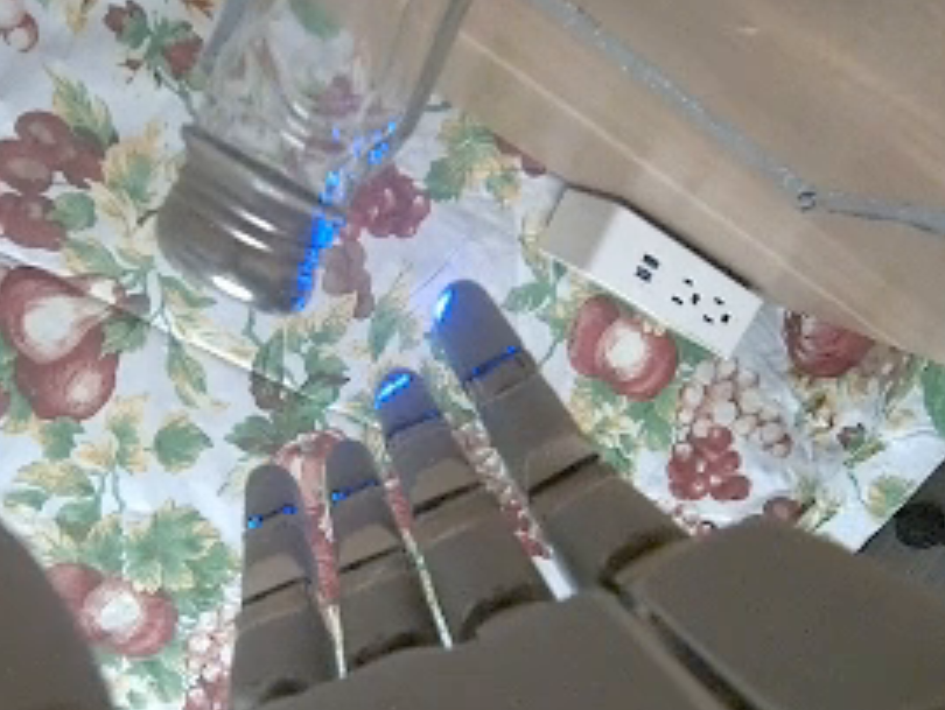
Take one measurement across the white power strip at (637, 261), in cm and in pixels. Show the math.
Real span ≈ 14.7 cm
Edges: (558, 212), (746, 328)
Span in pixels = √((746 - 558)² + (328 - 212)²) = 221 px
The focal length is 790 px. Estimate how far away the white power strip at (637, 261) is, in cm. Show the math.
Distance = focal length · real span / span in pixels = 790 · 14.7 / 221 = 52.5 cm
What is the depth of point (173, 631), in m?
0.56
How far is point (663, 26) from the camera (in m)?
0.21
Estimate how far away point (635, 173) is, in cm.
39.6
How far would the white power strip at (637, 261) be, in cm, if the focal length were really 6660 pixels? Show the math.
Distance = focal length · real span / span in pixels = 6660 · 14.7 / 221 = 443.0 cm
